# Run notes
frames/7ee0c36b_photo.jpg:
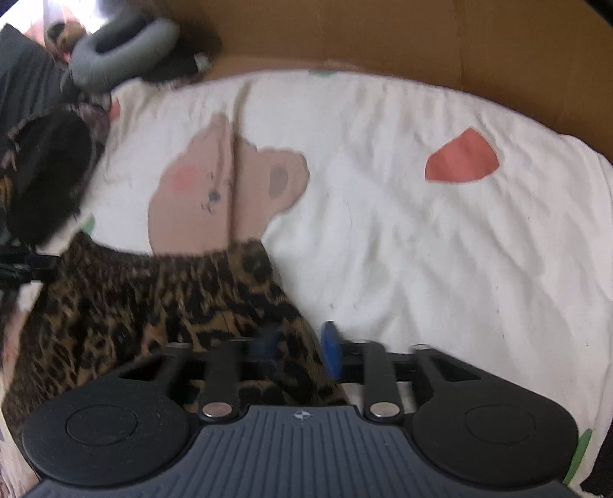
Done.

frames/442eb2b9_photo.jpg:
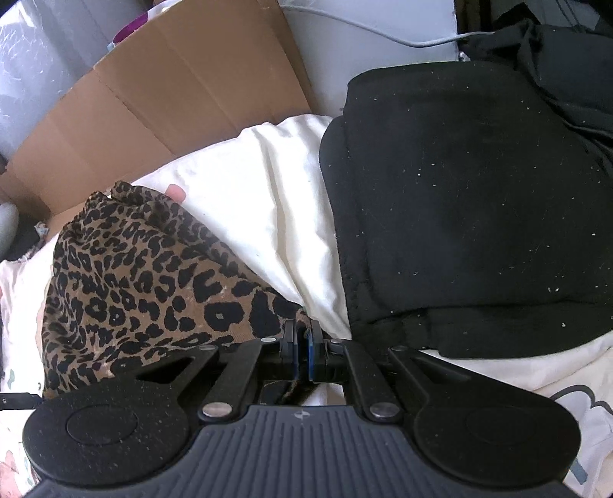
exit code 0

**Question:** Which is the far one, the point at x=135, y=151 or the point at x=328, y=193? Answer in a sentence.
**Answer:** The point at x=135, y=151 is more distant.

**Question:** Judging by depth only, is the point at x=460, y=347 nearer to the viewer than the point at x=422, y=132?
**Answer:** yep

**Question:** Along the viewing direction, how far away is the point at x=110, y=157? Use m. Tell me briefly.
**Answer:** 0.384 m.

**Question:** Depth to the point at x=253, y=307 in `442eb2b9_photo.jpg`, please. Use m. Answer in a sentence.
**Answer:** That's 0.189 m.

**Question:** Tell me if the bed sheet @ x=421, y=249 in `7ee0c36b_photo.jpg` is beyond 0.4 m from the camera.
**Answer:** nope

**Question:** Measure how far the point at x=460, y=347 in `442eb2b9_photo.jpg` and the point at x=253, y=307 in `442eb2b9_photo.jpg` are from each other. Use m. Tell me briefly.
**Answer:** About 0.135 m.

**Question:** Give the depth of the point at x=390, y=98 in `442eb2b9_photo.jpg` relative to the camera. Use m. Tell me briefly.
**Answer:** Close to 0.242 m.

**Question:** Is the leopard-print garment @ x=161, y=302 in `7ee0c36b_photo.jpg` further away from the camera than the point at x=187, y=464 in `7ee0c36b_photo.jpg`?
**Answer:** yep

